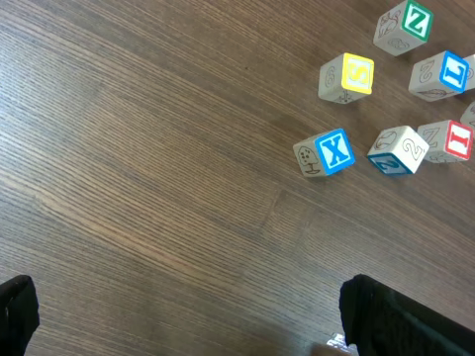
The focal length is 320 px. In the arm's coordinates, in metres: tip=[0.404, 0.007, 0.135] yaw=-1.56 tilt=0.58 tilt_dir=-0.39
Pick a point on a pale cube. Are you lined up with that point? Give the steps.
Pale cube: pixel (346, 74)
Going straight down, the gripper lands at: (142, 237)
Offset right in the picture ~ 0.157 m
Offset up in the picture ~ 0.129 m
Picture right, in the arm's axes = (cos(yaw), sin(yaw)) = (cos(-1.56), sin(-1.56)) = (0.011, -1.000)
Picture up, in the arm's axes = (-sin(yaw), cos(yaw)) = (1.000, 0.011)
Move = offset right * picture right + offset up * picture up = 0.157 * (0.011, -1.000) + 0.129 * (1.000, 0.011) = (0.131, -0.156) m
Goal = tip + move = (0.404, 0.007) + (0.131, -0.156) = (0.535, -0.149) m
Length of the move = sqrt(0.131**2 + (-0.156)**2) = 0.204 m
Lined up (within 0.02 m)? 0.204 >= 0.02, so no
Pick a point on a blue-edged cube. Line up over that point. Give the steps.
Blue-edged cube: pixel (325, 154)
Going straight down, the gripper lands at: (142, 237)
Offset right in the picture ~ 0.135 m
Offset up in the picture ~ 0.064 m
Picture right, in the arm's axes = (cos(yaw), sin(yaw)) = (cos(-1.56), sin(-1.56)) = (0.011, -1.000)
Picture up, in the arm's axes = (-sin(yaw), cos(yaw)) = (1.000, 0.011)
Move = offset right * picture right + offset up * picture up = 0.135 * (0.011, -1.000) + 0.064 * (1.000, 0.011) = (0.065, -0.134) m
Goal = tip + move = (0.404, 0.007) + (0.065, -0.134) = (0.469, -0.127) m
Length of the move = sqrt(0.065**2 + (-0.134)**2) = 0.149 m
Lined up before the move (within 0.02 m)? 0.149 >= 0.02, so no
